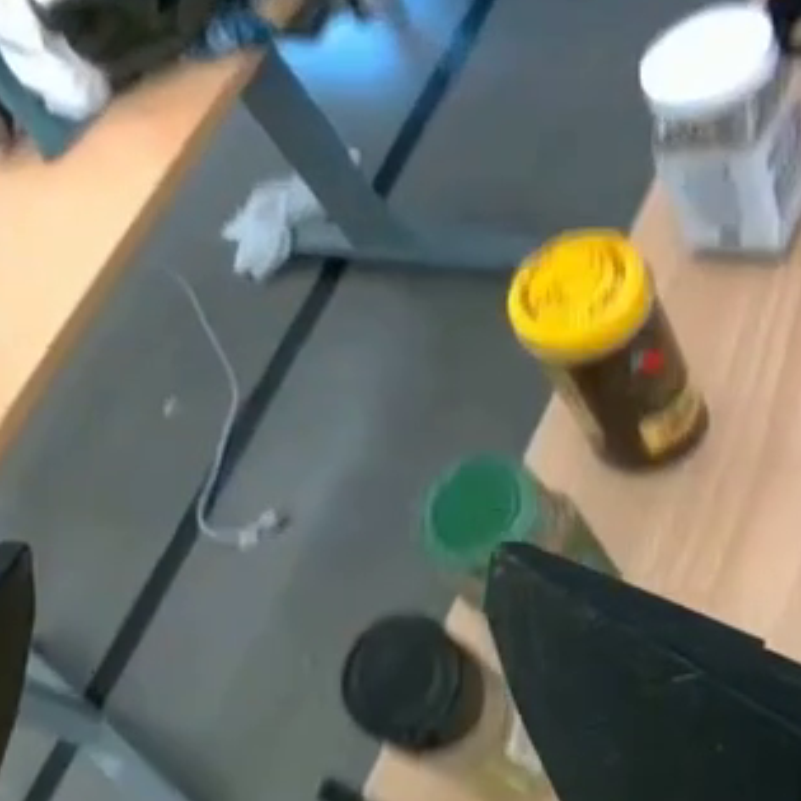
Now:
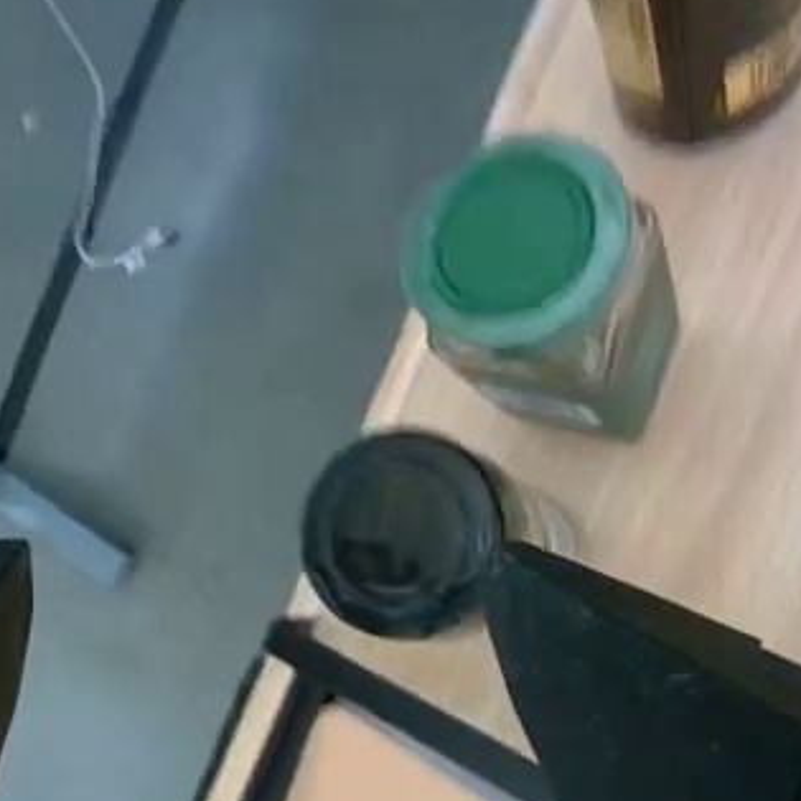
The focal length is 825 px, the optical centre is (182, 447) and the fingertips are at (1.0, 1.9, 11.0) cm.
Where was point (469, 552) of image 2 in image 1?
[442, 690]
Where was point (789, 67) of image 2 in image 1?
[687, 428]
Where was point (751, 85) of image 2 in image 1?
[661, 437]
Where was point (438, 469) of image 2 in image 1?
[423, 632]
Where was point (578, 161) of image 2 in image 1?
[513, 468]
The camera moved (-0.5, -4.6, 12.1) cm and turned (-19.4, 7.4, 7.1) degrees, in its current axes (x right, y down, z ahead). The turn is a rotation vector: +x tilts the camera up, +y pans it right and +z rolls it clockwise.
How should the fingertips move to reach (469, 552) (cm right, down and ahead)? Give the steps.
Match in image 1: (442, 690)
Lens distortion: small
With the camera's turn undone = (442, 690) rotated by (19.4, -7.4, -7.1) degrees = (331, 376)
Disparity in y = 376 − 552 = -176 px
Pixels from centre = 376 − 447 = -71 px
Depth = (focal length × move down − pixels from centre × move ahead) ÷ disparity = (825 × (-4.6) − (-71) × 12.1) ÷ (-176) = (-3795 − (-859.1)) ÷ (-176) = -2935.9 ÷ (-176) = 16.7 cm
Right of the camera = (x − centre x) × depth ÷ focal length = (469 − 182) × 16.7 ÷ 825 = 5.8 cm
Down from the camera = (y − centre y) × depth ÷ focal length = (552 − 447) × 16.7 ÷ 825 = 2.1 cm
From the fingertips = (right, down, depth) − fingertips = (5.8, 2.1, 16.7) − (1.0, 1.9, 11.0) = (4.8, 0.2, 5.7) cm
Would the fingertips close on that exact spot? no
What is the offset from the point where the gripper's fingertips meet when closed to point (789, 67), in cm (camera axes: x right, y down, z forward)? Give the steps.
Match in image 1: (687, 428)
Lens distortion: small
With the camera's turn undone = (687, 428) rotated by (19.4, -7.4, -7.1) degrees = (559, 88)
Disparity in x = 559 − 789 = -230 px
Pixels from centre = 559 − 182 = 377 px
Depth = (focal length × move right − pixels from centre × move ahead) ÷ disparity = (825 × (-0.5) − 377 × 12.1) ÷ (-230) = (-412.5 − 4561.7) ÷ (-230) = -4974.2 ÷ (-230) = 21.6 cm
Right of the camera ≈ 16.2 cm
Down from the camera ≈ -10.1 cm
From the fingertips = (right, down, depth) − fingertips = (16.2, -10.1, 21.6) − (1.0, 1.9, 11.0) = (15.2, -12.0, 10.6) cm
Would the fingertips close on that exact spot? no
